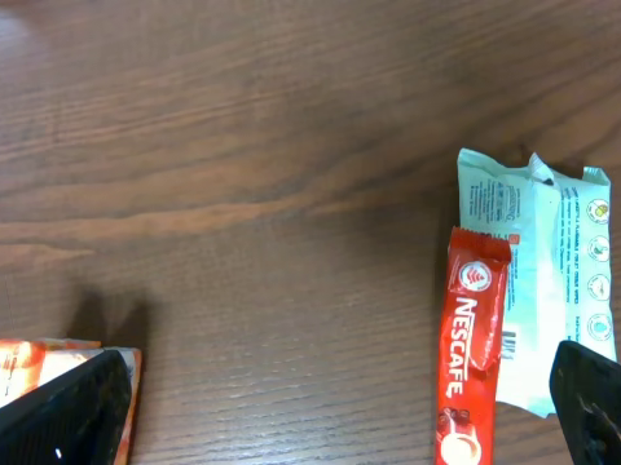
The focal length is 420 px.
If the image were displayed upside down on a monitor, which of the white sachet at (563, 258) or the red Nescafe stick at (471, 349) would a viewer see further down the screen?
(1) the white sachet
(2) the red Nescafe stick
Answer: 1
If I pad the canvas so the red Nescafe stick at (471, 349) ends up centred, which side needs no padding, right or left?
(1) left
(2) right
Answer: 1
Measuring in pixels up from the bottom edge of the photo, is the white sachet at (563, 258) at a greater height than the red Nescafe stick at (471, 349)?
(1) no
(2) yes
Answer: 2
If a right-to-left scan line sweeps across the photo, does it pass the gripper before or after the white sachet at (563, 258)?
(1) before
(2) after
Answer: 2
